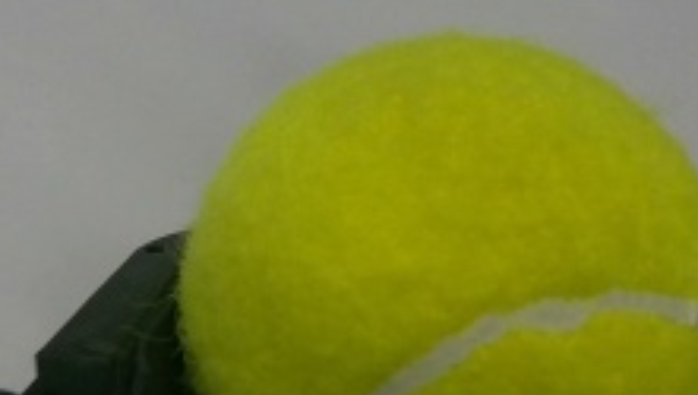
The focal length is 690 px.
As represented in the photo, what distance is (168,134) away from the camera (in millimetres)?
183

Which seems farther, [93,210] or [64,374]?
[93,210]

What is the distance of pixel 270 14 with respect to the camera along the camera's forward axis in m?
0.203

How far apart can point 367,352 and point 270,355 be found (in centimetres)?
1.1

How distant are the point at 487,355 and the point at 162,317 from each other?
0.123 feet

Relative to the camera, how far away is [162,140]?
0.182 metres

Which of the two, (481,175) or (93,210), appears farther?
(93,210)

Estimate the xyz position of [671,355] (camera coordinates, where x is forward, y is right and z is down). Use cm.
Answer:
(6.3, 3.1, 1.5)

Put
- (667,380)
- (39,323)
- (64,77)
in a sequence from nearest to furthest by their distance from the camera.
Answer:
(667,380) < (39,323) < (64,77)

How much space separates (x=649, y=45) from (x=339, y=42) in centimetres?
9.8

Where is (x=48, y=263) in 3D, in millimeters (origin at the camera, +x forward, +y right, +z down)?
(165, -71, 16)

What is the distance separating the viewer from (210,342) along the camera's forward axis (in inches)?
2.89

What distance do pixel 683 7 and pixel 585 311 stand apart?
198 mm

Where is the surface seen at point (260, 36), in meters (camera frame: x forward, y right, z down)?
(0.199, -0.025, -0.046)

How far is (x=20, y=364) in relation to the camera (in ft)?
0.506

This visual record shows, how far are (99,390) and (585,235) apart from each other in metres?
0.049

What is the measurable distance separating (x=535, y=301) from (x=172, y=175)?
0.133 metres

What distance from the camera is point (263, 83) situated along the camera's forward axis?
0.192 m

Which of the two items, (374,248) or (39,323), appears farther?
(39,323)

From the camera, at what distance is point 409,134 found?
0.222 ft

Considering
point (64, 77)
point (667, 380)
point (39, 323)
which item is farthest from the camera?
point (64, 77)

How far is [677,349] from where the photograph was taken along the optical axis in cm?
6.4

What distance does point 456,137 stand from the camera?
0.219 ft
